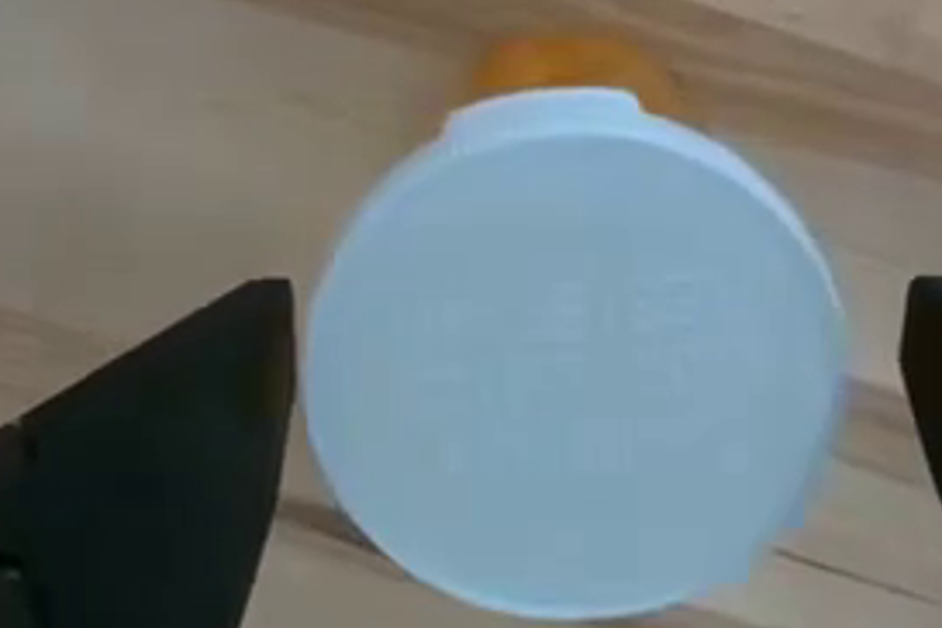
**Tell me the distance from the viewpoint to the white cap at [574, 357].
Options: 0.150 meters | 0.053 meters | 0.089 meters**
0.089 meters

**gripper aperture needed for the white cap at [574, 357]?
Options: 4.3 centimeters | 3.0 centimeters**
4.3 centimeters

